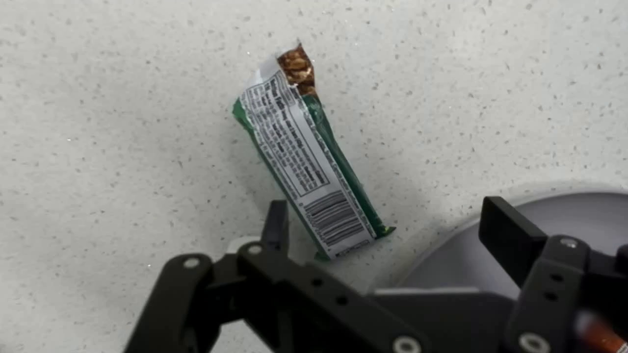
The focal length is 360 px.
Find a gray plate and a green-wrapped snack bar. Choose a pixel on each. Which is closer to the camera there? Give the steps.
Gray plate: at (587, 216), depth: about 23.6 cm
Green-wrapped snack bar: at (277, 108), depth: about 19.2 cm
Comparison: 19.2 < 23.6
Answer: green-wrapped snack bar
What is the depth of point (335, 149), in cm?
20.5
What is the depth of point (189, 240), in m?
0.239
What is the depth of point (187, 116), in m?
0.210
